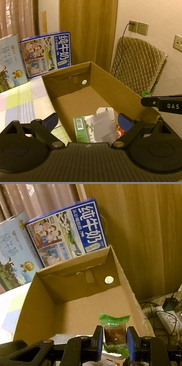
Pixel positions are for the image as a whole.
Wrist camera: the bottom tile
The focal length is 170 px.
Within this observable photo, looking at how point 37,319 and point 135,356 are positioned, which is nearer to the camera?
point 135,356

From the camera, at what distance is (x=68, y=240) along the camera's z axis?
0.637 meters

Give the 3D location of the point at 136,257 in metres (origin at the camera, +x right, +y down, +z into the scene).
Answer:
(0.223, -0.088, 0.809)

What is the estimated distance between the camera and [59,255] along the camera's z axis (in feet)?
2.211

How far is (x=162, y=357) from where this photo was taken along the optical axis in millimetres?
65

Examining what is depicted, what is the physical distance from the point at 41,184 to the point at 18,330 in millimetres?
1387

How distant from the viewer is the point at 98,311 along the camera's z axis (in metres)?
0.430

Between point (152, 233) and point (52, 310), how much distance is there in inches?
22.85

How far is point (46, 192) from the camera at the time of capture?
4.399ft

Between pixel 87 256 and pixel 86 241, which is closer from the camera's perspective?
pixel 87 256

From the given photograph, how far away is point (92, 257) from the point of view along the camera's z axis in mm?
426

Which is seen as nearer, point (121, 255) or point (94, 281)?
point (94, 281)

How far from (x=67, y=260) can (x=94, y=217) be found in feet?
0.811

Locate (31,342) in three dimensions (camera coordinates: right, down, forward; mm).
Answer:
(-122, 128, 299)

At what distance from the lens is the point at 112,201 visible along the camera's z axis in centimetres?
66.1

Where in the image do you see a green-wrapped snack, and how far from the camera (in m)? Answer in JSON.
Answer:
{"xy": [114, 330], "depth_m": 0.136}

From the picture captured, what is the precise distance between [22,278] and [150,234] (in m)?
0.610

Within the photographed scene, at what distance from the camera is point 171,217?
0.717m
